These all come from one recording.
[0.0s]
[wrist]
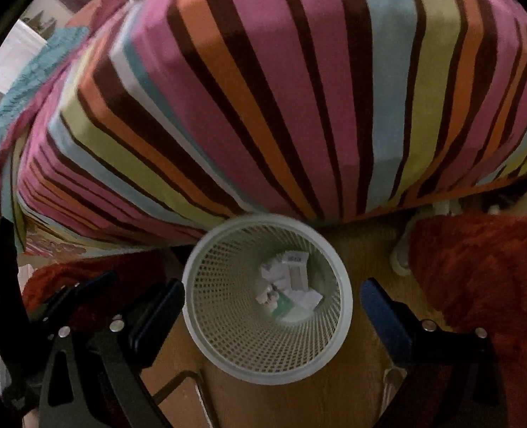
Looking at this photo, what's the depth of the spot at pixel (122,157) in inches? 6.6
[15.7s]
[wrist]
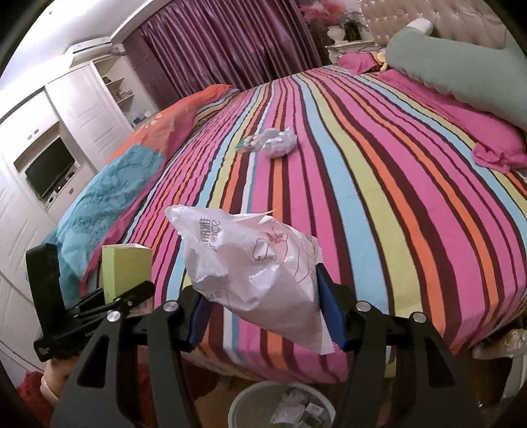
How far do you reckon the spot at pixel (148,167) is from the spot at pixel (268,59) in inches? 92.8
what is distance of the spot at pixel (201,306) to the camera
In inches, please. 3.2
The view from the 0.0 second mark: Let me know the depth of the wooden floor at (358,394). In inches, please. 14.2
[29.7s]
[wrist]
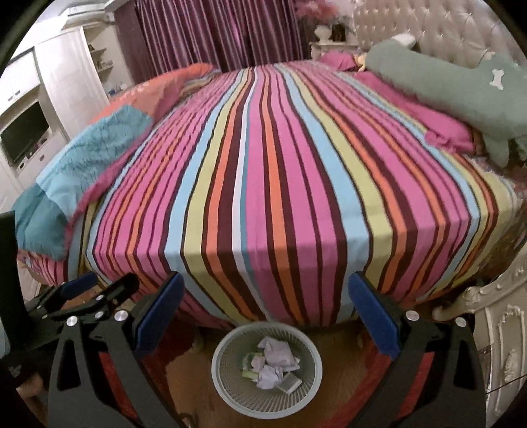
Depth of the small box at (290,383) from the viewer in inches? 16.0
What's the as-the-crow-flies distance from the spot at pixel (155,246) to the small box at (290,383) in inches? 19.3
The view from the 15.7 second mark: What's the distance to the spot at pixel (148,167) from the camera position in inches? 25.2
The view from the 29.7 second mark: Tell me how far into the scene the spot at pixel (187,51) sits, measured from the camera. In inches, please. 74.5
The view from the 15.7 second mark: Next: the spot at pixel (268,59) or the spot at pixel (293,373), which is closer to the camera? spot at pixel (293,373)
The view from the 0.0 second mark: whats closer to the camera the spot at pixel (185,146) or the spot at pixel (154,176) spot at pixel (185,146)
